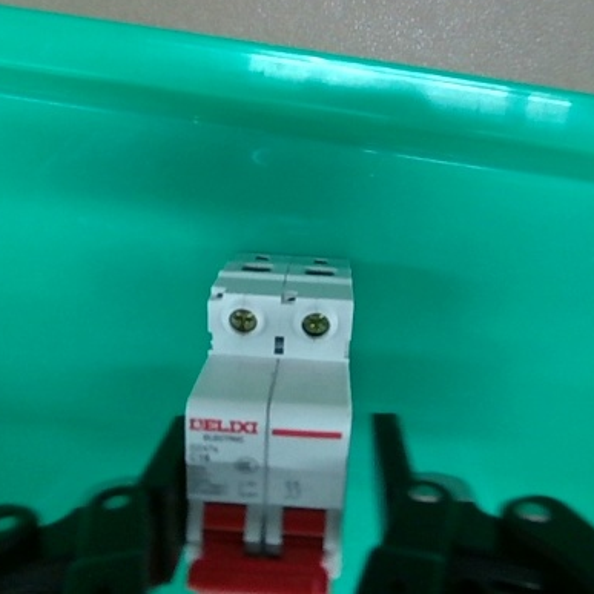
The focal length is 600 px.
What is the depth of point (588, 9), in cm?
16.4
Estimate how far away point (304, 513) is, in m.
0.137
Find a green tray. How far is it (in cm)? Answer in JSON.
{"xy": [584, 267], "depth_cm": 18.2}
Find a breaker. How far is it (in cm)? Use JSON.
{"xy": [269, 409], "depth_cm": 13.4}
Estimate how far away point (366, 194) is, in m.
0.179
